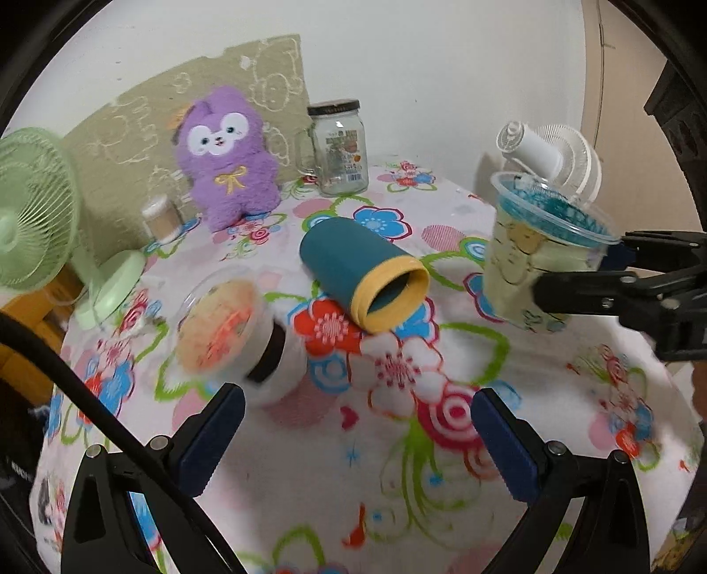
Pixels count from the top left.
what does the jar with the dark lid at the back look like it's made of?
it looks like it's made of clear glass.
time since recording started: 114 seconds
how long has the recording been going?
114 seconds
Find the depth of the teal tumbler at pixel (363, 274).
7.2 inches
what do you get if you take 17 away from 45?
taking 17 away from 45 leaves 28.
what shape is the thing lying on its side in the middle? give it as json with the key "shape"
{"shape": "cylinder"}
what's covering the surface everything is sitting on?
a white cloth with colorful flowers
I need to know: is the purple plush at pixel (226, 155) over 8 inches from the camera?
yes
